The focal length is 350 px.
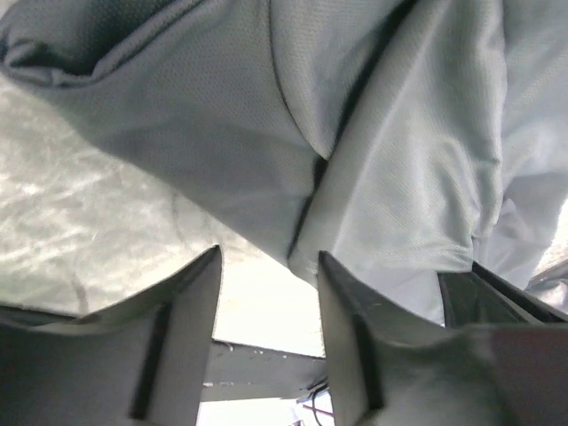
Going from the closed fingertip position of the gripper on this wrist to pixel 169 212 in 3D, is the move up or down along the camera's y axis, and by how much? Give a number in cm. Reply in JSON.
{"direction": "up", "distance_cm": 1.9}

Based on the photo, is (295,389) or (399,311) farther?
(295,389)

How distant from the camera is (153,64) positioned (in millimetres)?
99

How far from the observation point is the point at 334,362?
100mm

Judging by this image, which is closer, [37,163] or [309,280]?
[37,163]

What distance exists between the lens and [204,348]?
0.117 m

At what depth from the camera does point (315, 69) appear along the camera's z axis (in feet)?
0.375

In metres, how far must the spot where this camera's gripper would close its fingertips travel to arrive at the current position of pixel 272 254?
0.051

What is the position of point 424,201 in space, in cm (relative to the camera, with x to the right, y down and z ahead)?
(8.1, -0.8, 19.8)

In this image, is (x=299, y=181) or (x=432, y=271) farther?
(x=432, y=271)

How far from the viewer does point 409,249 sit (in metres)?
0.221

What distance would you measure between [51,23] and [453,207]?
0.209m

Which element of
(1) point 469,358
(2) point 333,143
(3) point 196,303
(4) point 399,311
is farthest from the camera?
(2) point 333,143

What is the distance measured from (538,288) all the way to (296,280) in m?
0.540

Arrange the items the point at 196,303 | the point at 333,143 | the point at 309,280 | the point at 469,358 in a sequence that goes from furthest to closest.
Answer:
the point at 309,280, the point at 333,143, the point at 196,303, the point at 469,358

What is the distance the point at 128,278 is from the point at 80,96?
11.5 cm

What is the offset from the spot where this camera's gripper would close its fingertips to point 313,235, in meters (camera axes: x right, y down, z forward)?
(0.023, -0.007, 0.039)

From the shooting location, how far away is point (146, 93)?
10.5 cm

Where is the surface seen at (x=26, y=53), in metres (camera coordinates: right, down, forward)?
(-0.066, -0.042, 0.089)

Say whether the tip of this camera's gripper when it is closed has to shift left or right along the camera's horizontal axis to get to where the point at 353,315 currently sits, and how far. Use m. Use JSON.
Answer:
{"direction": "right", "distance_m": 0.022}

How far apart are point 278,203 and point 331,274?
7.0 cm

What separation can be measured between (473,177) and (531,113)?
0.046 m

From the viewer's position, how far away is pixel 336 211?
0.176 metres

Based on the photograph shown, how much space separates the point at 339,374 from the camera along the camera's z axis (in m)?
0.091

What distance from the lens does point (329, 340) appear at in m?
0.110

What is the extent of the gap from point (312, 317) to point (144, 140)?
26.0 centimetres

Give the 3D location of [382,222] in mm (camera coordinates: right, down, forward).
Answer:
(56, 4, 195)
